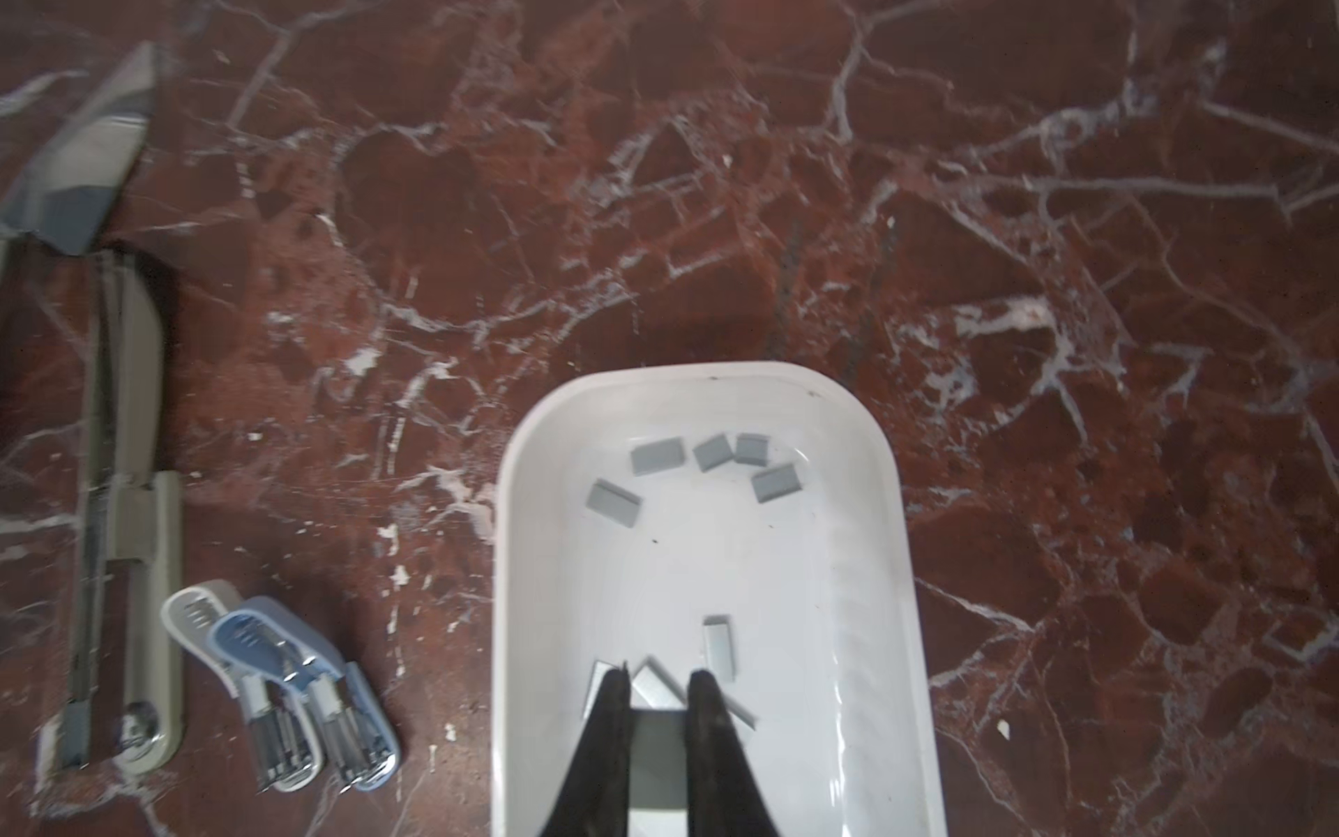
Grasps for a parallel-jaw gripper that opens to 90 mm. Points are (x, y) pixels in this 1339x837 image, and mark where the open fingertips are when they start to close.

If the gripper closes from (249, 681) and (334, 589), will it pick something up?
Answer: Yes

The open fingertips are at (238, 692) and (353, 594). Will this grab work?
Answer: Yes

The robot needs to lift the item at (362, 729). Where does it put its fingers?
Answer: [[301, 712], [372, 659]]

